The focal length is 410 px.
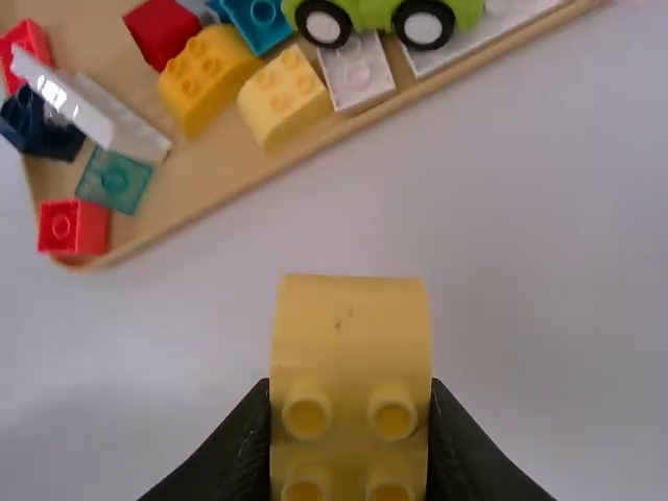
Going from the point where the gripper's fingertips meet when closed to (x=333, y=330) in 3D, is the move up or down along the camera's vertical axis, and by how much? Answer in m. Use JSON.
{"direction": "up", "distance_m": 0.019}

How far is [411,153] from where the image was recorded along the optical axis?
0.673 ft

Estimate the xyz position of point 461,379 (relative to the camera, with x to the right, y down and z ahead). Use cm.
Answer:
(5.5, 5.8, 18.9)

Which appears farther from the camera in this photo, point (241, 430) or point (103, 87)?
point (103, 87)

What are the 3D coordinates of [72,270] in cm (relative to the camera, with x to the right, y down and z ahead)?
(-16.9, 1.0, 25.2)

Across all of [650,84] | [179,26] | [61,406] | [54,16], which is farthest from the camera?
[54,16]

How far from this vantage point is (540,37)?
7.57 inches

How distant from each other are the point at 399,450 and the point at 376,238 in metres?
0.135

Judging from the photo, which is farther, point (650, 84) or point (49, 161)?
point (49, 161)

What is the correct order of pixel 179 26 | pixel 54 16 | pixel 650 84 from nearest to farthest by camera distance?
pixel 650 84 → pixel 179 26 → pixel 54 16

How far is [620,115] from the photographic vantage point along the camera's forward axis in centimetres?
18.0

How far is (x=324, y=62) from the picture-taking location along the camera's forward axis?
0.683 ft

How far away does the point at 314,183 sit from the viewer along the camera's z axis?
219 millimetres

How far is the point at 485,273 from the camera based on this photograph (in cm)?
19.0

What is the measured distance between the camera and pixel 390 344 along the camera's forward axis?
0.083m

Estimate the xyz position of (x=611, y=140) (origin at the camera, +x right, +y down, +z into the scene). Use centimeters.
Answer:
(12.0, -5.1, 18.0)

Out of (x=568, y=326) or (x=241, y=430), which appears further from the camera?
(x=568, y=326)

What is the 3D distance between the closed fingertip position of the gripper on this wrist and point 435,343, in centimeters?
10.8

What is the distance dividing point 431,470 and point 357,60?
0.620 feet

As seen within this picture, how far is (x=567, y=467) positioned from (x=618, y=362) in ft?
0.164

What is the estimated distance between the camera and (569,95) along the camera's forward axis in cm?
18.7

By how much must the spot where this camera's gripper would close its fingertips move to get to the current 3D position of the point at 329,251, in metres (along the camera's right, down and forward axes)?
(-0.008, -0.036, 0.118)

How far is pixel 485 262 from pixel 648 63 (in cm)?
11.3

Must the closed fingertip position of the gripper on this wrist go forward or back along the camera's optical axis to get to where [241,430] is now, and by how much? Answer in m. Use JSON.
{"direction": "back", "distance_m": 0.027}

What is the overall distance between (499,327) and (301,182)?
12.4cm

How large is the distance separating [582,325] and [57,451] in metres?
0.308

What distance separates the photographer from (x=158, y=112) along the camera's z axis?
25.1 cm
